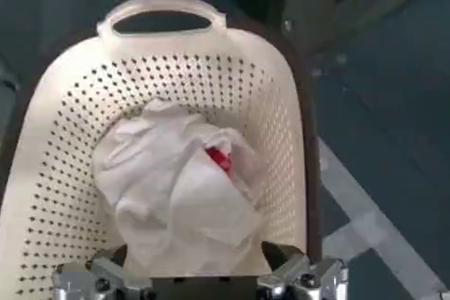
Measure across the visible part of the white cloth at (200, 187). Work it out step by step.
True span: about 22.1 cm
Opposite edges: (97, 187), (258, 187)
Apparent span = 258 - 97 = 161 px
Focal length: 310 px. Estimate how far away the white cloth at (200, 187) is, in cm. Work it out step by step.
Distance from the camera = focal length * true span / apparent span = 310 * 22.1 / 161 = 42.6 cm
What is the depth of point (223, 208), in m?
0.386
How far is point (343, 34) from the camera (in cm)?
51.0
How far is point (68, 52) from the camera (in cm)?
33.4
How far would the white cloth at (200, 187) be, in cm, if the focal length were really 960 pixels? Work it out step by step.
Distance from the camera = focal length * true span / apparent span = 960 * 22.1 / 161 = 131.8 cm
